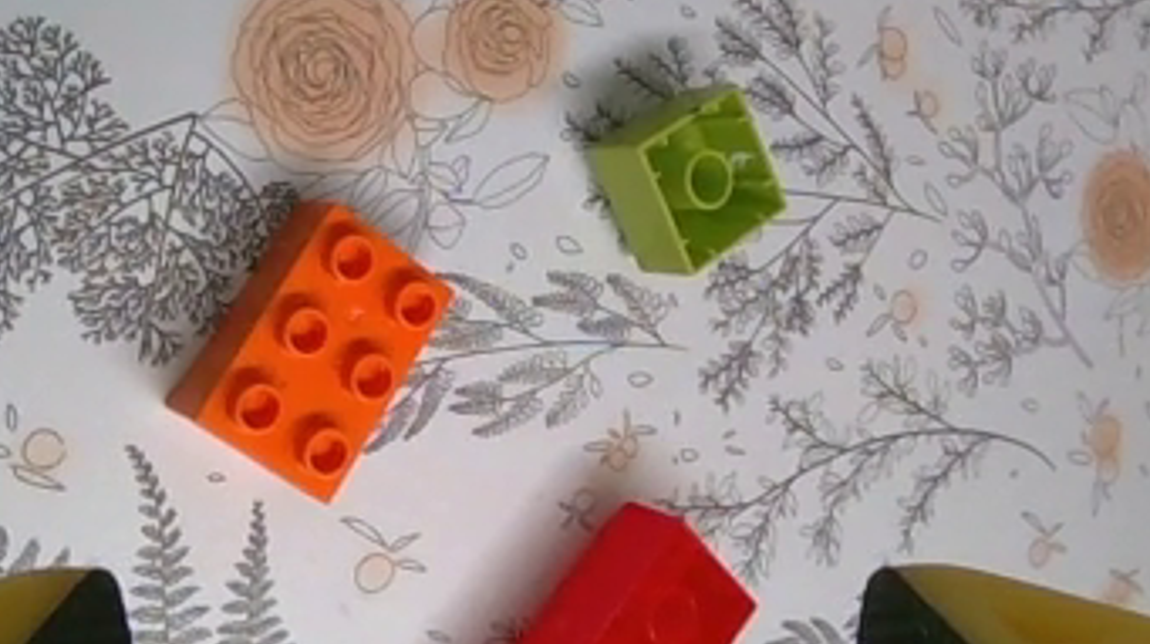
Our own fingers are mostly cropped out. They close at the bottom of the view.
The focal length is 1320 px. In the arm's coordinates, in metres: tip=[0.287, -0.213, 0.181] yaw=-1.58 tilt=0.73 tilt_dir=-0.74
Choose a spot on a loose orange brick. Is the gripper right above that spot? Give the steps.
Loose orange brick: at (311, 345)
Where the gripper would land: (23, 396)
Gap right in the image ≈ 0.047 m
Gap up in the image ≈ 0.008 m
Image right, in the arm's axes = (cos(yaw), sin(yaw)) = (cos(-1.58), sin(-1.58)) = (-0.009, -1.000)
Image up, in the arm's axes = (-sin(yaw), cos(yaw)) = (1.000, -0.009)
Move = gap right × image right + gap up × image up = 0.047 × (-0.009, -1.000) + 0.008 × (1.000, -0.009) = (0.008, -0.047) m
Goal = tip + move = (0.287, -0.213) + (0.008, -0.047) = (0.295, -0.260) m
Distance to move = √(0.008² + (-0.047)²) = 0.048 m
Lined up (within 0.02 m)? 0.048 ≥ 0.02, so no
